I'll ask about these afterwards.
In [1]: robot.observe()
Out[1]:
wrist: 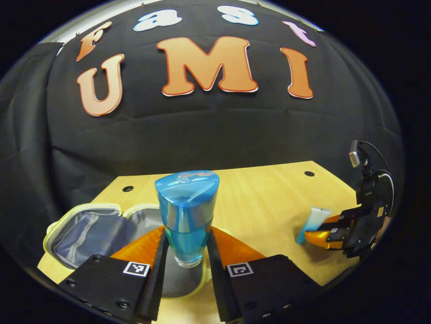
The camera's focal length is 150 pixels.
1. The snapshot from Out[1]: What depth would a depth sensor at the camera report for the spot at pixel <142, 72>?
40.6 cm
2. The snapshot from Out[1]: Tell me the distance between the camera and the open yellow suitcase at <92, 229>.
26.0 cm
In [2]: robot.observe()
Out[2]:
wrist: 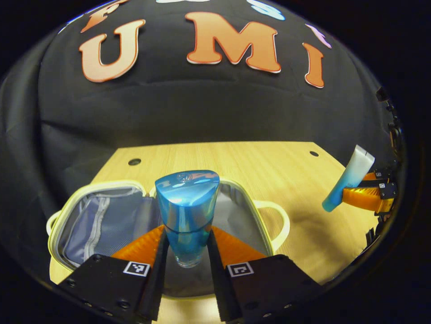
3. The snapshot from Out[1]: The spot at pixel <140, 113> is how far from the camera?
49.7 cm
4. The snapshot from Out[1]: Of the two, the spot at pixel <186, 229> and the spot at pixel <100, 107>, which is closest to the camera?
The spot at pixel <186, 229>
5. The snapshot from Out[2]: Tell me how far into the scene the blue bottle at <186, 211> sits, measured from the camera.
7.7 cm
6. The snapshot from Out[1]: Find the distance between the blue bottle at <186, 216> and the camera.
7.9 cm
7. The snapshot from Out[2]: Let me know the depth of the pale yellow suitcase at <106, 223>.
23.0 cm
